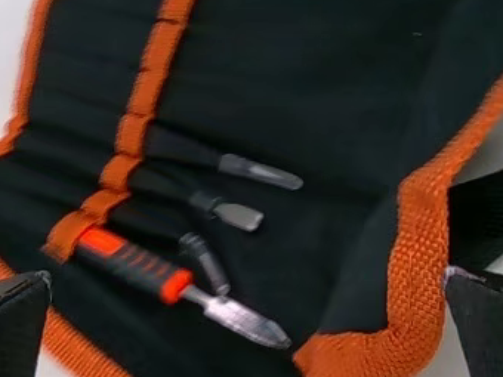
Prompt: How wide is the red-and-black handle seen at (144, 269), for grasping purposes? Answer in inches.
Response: about 0.4in

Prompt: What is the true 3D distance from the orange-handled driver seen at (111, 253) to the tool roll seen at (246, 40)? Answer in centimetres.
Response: about 8.2cm

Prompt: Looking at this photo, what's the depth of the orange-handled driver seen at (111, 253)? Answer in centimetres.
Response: about 18.8cm

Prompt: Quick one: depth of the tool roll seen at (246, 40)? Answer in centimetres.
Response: about 19.2cm

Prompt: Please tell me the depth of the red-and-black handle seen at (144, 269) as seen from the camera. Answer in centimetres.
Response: about 18.1cm

